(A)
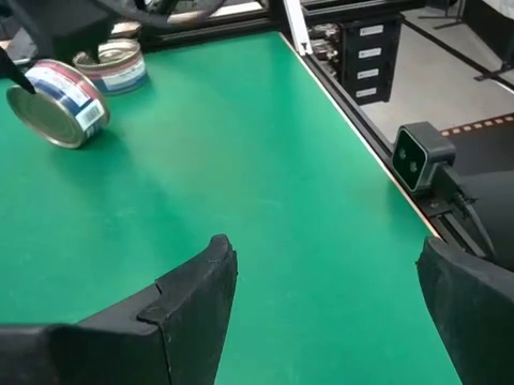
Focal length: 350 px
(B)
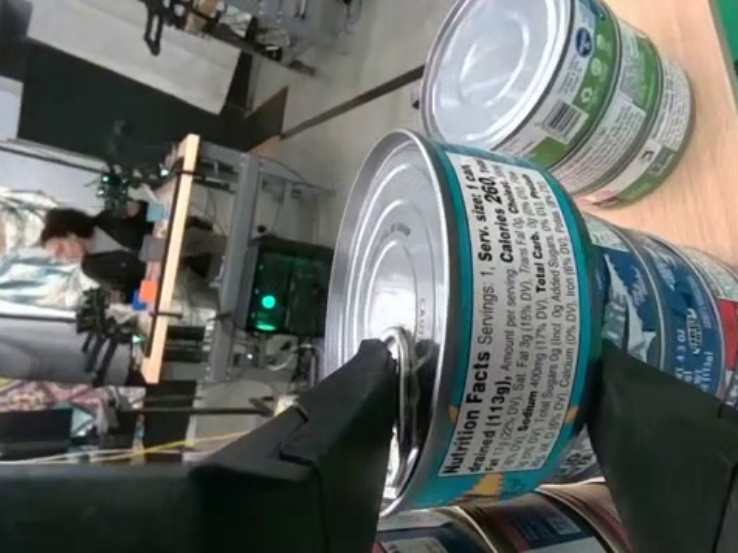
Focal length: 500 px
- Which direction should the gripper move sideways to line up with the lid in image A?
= left
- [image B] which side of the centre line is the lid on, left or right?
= right
